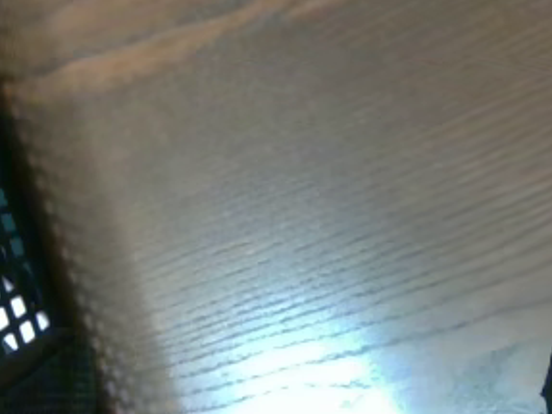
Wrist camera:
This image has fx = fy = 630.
Of the point at [258, 391] and the point at [529, 203], which lies nearer to the camera?
the point at [529, 203]
Depth to the point at [345, 233], please. I need it in millimeters.
300 mm
Calculate the distance from the point at [418, 168] to the point at [291, 153]. I need it in millimeters.
60 mm
Distance of the point at [529, 203] relative to the point at [422, 168]? I need it in millimeters.
52 mm
Depth reading at the point at [422, 168]? I need it in millimeters.
287 mm
From the camera, how far is the point at [418, 168]? I need it in millimeters.
287 mm
What's the depth of the point at [291, 153] in this frame? I need it in millimeters.
297 mm
